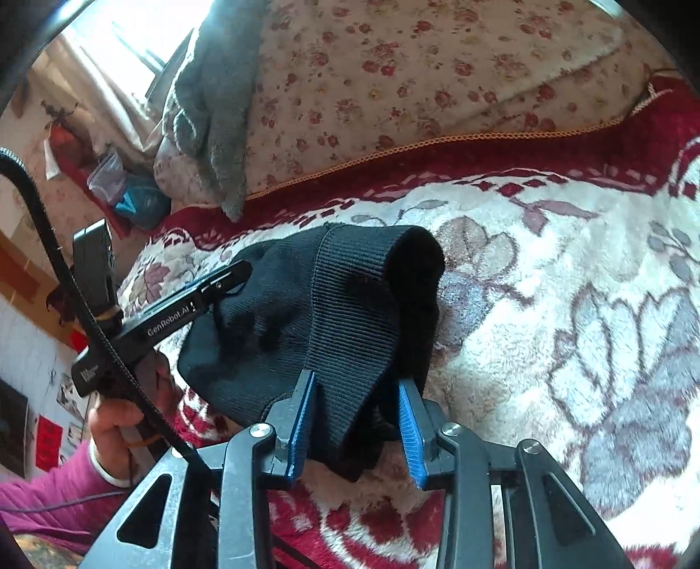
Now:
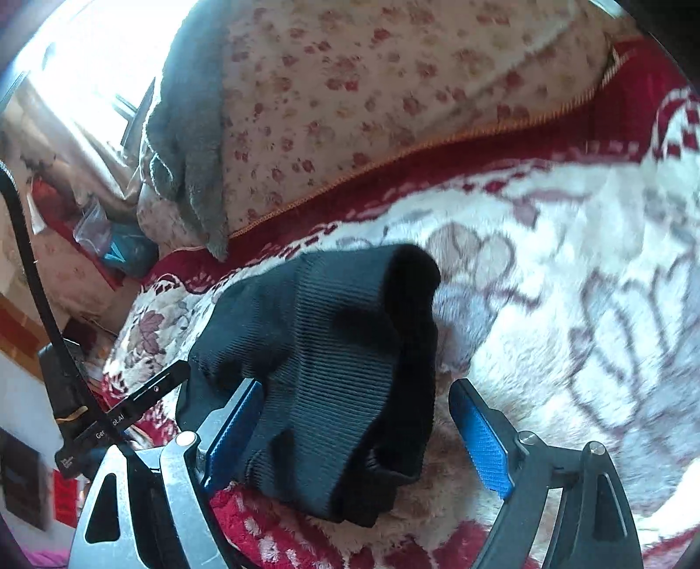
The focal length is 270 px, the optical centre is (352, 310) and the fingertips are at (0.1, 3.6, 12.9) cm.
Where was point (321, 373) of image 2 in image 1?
[332, 333]
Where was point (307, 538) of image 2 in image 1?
[289, 492]
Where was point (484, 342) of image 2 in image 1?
[477, 328]
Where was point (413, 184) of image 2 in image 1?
[433, 174]
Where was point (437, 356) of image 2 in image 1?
[435, 334]
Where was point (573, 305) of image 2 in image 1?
[563, 310]
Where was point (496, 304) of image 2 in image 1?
[493, 296]
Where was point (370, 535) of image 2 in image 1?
[351, 493]
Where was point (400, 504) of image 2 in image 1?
[382, 465]
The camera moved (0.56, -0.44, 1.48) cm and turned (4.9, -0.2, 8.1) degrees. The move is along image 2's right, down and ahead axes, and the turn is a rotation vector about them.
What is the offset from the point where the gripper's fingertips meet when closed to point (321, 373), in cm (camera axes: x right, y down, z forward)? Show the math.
Same point in image 1: (332, 333)
Lens distortion: small
Corrected for the turn = (332, 333) rotated by (-4.9, 0.2, -8.1) degrees = (338, 359)
Parallax in x = 338 - 321 = 17 px
Pixels from centre = 338 - 352 = -14 px
Depth = (focal length * move right - pixels from centre * move ahead) / parallax = (270 * 0.56 - (-14) * 1.48) / 17 = (151.2 - (-20.72)) / 17 = 171.92 / 17 = 10.1 cm
Right of the camera = (x - centre x) * depth / focal length = (321 - 352) * 10.1 / 270 = -1.2 cm
Down from the camera = (y - centre y) * depth / focal length = (373 - 310) * 10.1 / 270 = 2.4 cm
Offset = (right, down, depth) - fingertips = (-1.2, 2.4, 10.1) - (0.1, 3.6, 12.9) = (-1.3, -1.2, -2.8) cm
Between the fingers? no
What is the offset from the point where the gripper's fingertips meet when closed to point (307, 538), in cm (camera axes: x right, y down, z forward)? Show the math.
Same point in image 1: (289, 492)
Lens distortion: too large to triangulate
Estimated depth ~ 13.1 cm
Right of the camera ~ -3.0 cm
Down from the camera ~ 15.3 cm
Offset = (right, down, depth) - fingertips = (-3.0, 15.3, 13.1) - (0.1, 3.6, 12.9) = (-3.1, 11.7, 0.2) cm
Between the fingers? no
